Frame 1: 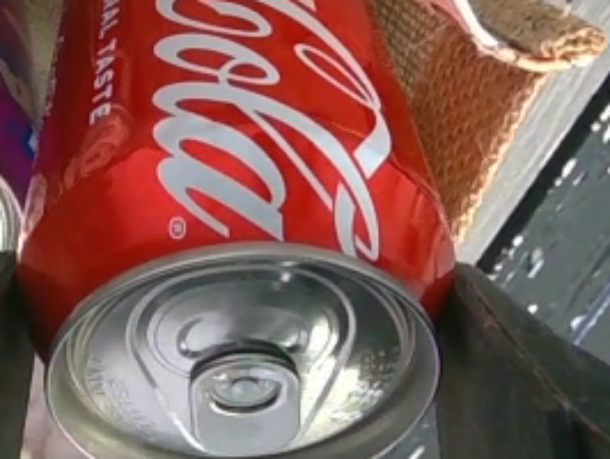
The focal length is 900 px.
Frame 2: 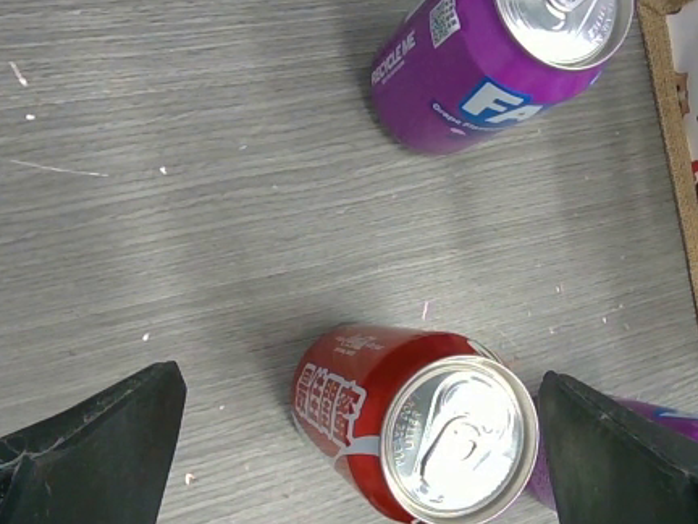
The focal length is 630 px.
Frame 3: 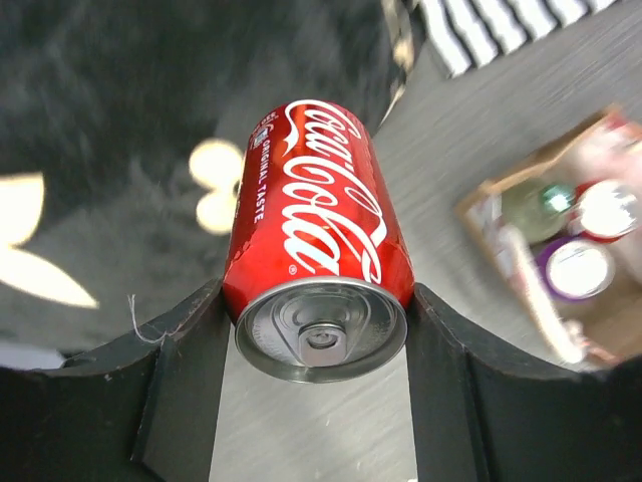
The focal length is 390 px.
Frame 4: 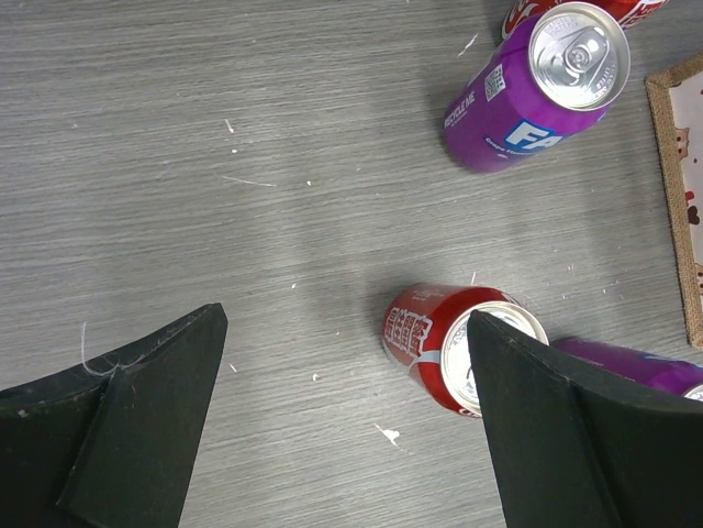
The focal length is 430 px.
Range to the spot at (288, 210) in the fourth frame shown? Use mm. The spot at (288, 210) in the fourth frame shown sits about 300 millimeters away.
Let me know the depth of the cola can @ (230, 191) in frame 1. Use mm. Approximately 111 millimeters.
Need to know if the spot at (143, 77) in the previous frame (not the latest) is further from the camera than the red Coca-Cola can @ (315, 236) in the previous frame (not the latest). yes
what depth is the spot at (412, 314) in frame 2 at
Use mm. Roughly 311 millimeters.
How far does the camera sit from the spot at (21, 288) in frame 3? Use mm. Looks like 337 millimeters.
